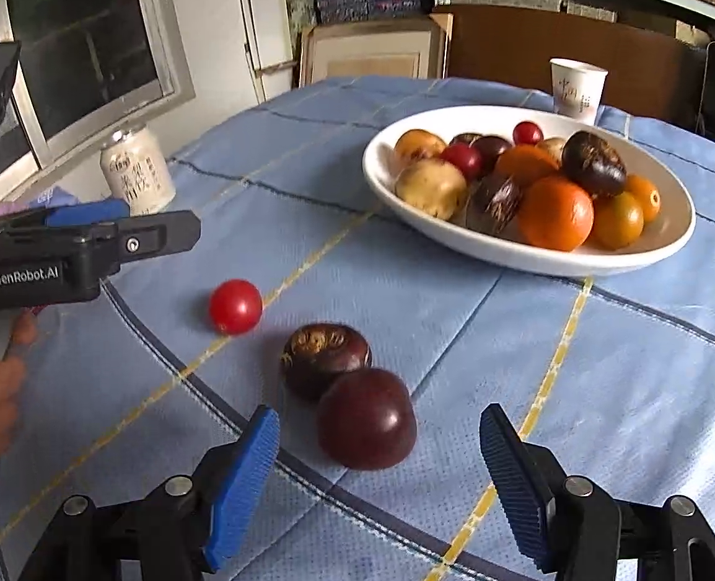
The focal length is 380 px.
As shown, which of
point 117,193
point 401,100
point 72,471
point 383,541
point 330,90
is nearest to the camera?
point 383,541

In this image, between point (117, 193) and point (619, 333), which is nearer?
point (619, 333)

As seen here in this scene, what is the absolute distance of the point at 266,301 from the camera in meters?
0.222

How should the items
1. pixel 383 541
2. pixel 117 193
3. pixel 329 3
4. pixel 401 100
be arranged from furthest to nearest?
pixel 329 3 > pixel 401 100 > pixel 117 193 > pixel 383 541

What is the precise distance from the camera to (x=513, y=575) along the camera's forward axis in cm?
9.9

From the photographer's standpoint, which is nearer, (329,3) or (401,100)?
(401,100)

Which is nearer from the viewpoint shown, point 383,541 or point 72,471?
point 383,541

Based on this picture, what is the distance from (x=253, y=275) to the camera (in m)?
0.242

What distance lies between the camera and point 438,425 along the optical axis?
0.492ft

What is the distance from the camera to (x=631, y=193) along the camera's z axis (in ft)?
0.646

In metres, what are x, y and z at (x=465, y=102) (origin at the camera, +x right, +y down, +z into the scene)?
(0.148, -0.270, 0.479)

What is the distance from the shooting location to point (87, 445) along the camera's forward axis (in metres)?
0.157

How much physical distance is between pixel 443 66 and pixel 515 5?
1.165ft

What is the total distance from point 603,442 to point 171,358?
224 millimetres

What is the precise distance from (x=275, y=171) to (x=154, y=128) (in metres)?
1.110

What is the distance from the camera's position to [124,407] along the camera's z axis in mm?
175

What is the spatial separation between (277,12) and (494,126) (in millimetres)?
1459

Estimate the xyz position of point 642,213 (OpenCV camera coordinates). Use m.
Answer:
(0.186, -0.054, 0.196)

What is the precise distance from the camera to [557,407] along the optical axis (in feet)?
0.476

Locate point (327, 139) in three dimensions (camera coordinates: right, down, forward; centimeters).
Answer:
(-3.5, -17.1, 40.9)

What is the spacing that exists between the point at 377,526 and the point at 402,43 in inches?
56.36

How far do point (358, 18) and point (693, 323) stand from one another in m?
1.657

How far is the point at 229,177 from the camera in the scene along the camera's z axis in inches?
14.72
